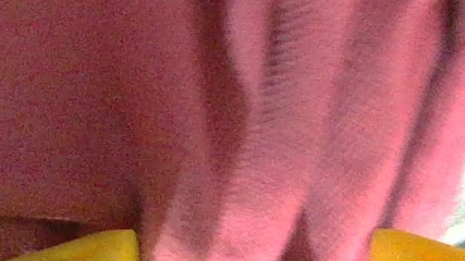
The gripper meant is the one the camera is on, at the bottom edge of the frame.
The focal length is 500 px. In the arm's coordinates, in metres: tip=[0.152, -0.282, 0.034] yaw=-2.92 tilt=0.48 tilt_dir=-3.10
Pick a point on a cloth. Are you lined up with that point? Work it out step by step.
Cloth: at (219, 13)
Where the gripper would land: (230, 219)
Error right in the image: about 0.003 m
Error up in the image: about 0.041 m
Image right, in the arm's axes = (cos(yaw), sin(yaw)) = (cos(-2.92), sin(-2.92)) = (-0.976, -0.220)
Image up, in the arm's axes = (-sin(yaw), cos(yaw)) = (0.220, -0.976)
Move = error right * image right + error up * image up = 0.003 * (-0.976, -0.220) + 0.041 * (0.220, -0.976) = (0.006, -0.041) m
New position = tip + move = (0.152, -0.282) + (0.006, -0.041) = (0.158, -0.323) m
Length of the move = sqrt(0.006^2 + (-0.041)^2) = 0.041 m
Lined up (within 0.02 m)? 0.041 >= 0.02, so no
